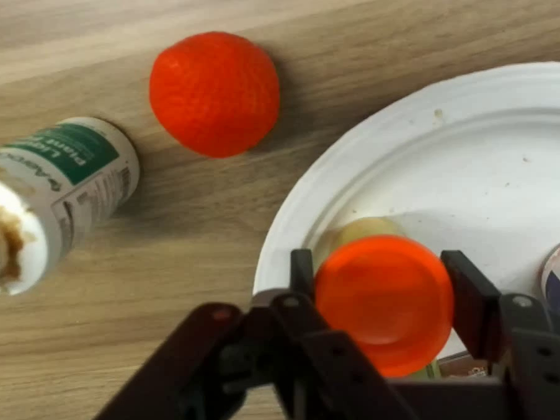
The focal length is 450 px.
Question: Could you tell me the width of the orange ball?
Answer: 1.7 inches

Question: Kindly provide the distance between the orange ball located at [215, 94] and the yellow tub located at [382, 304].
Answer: 3.5 inches

